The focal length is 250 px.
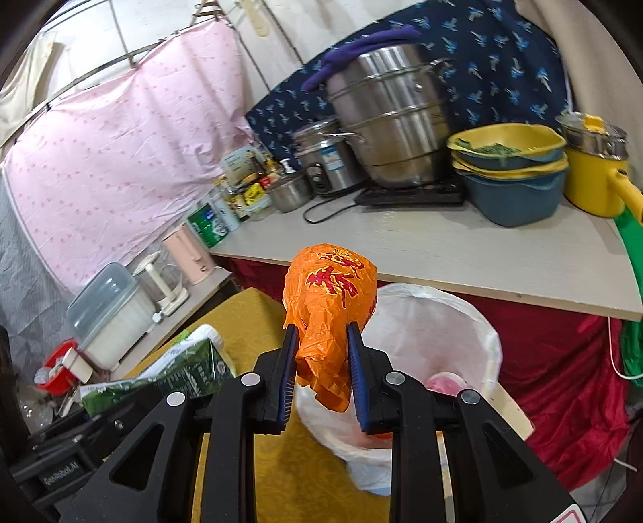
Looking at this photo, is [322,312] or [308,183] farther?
[308,183]

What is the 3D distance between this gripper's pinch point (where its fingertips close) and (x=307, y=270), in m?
0.04

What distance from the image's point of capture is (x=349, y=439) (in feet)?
0.81

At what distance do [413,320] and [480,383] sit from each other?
0.17m

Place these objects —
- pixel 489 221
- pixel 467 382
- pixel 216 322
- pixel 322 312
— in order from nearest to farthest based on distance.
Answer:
pixel 322 312 < pixel 467 382 < pixel 489 221 < pixel 216 322

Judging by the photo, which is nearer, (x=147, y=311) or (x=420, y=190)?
(x=420, y=190)

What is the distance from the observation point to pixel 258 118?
1110mm

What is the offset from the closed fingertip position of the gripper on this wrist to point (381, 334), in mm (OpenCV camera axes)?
(97, 71, 276)

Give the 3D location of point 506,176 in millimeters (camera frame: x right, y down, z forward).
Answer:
(263, -136, 269)

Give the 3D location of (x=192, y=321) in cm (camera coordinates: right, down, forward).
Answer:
(-47.0, 18.4, 79.3)

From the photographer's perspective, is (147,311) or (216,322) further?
(147,311)

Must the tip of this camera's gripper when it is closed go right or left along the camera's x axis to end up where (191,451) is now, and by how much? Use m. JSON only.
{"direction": "left", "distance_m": 0.041}

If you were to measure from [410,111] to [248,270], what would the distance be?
0.87 meters

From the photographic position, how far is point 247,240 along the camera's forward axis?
2.925 ft

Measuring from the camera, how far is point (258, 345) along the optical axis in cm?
43.7

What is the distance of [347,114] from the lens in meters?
0.47

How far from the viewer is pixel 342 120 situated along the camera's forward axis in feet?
1.63

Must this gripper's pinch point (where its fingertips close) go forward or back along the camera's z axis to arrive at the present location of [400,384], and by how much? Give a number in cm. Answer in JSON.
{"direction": "back", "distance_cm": 5.5}

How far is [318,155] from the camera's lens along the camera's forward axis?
723mm

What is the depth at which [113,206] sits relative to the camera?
2.541ft

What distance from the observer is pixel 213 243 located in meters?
1.07

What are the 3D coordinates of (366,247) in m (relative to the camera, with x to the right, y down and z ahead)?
(0.085, -0.045, 0.484)

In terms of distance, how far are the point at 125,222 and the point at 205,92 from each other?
0.75 metres

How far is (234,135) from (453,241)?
1237mm

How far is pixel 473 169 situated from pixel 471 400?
376 millimetres

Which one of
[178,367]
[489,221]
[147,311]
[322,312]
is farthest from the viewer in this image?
[147,311]

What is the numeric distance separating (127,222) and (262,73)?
1.00m
